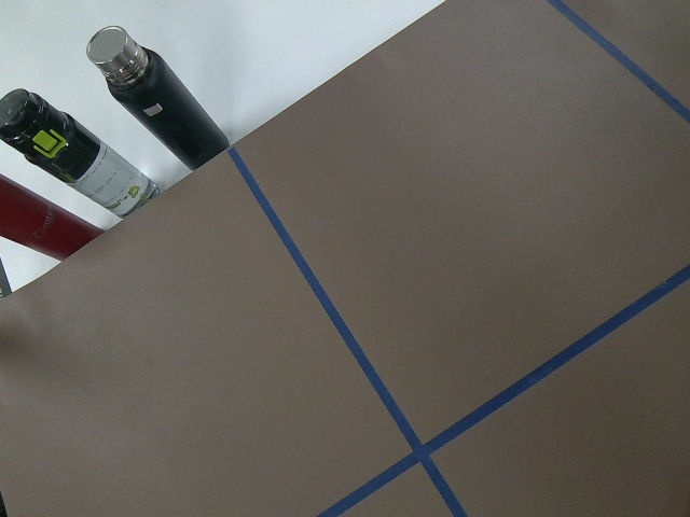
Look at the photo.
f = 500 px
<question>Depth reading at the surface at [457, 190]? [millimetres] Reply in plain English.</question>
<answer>Roughly 527 mm.</answer>
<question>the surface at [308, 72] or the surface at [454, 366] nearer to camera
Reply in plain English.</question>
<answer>The surface at [454, 366], I think.</answer>
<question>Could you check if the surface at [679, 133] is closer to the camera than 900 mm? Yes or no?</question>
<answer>Yes.</answer>
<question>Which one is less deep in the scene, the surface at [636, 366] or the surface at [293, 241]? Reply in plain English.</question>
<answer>The surface at [636, 366] is the nearer one.</answer>
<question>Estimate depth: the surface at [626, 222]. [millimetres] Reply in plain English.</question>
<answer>Close to 480 mm.</answer>
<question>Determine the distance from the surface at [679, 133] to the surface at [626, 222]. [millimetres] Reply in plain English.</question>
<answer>I get 110 mm.</answer>
